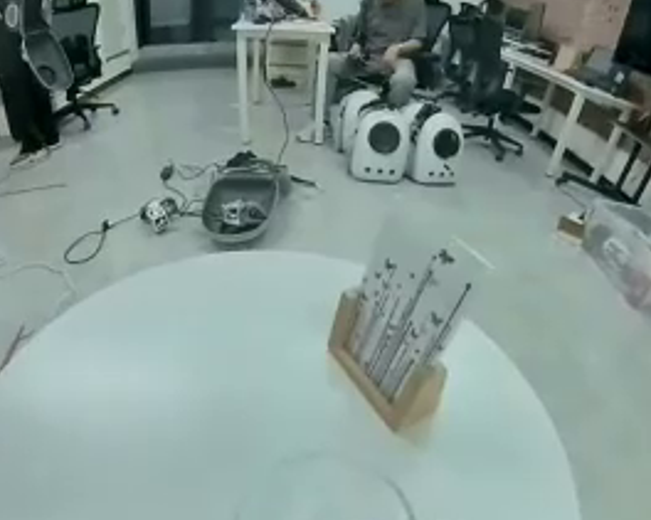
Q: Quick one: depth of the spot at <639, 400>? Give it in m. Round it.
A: 1.0 metres
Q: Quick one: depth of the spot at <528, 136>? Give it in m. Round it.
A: 3.4 metres
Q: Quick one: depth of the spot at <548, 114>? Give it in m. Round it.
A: 3.4 metres
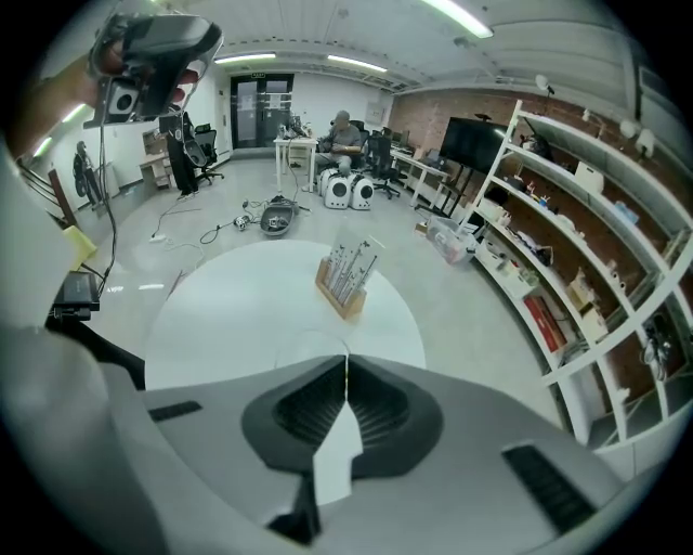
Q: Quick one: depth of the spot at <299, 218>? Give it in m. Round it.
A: 1.7 metres
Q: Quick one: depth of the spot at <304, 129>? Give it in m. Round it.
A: 2.4 metres
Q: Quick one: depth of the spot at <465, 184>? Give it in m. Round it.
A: 1.9 metres
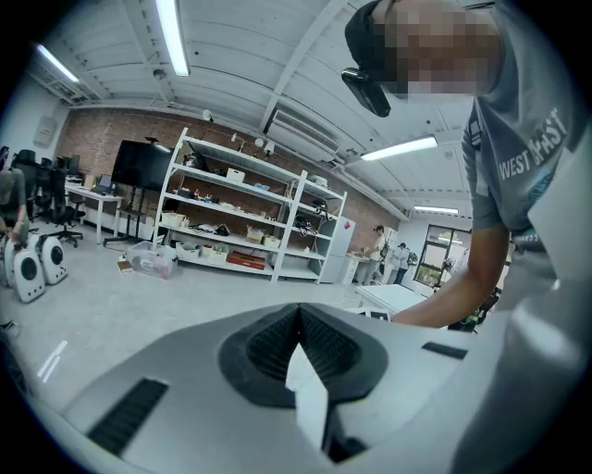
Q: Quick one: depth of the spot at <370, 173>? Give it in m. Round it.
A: 3.1 metres
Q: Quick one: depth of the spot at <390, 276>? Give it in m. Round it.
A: 4.0 metres
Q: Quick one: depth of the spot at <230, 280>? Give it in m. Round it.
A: 1.9 metres
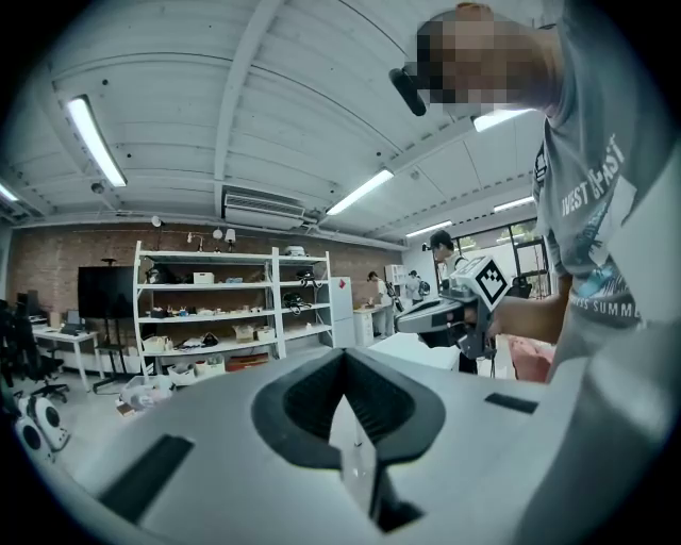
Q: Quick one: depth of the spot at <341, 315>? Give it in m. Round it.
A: 3.0 metres
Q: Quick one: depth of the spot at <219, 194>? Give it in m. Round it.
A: 1.8 metres
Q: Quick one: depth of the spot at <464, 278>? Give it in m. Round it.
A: 0.2 metres
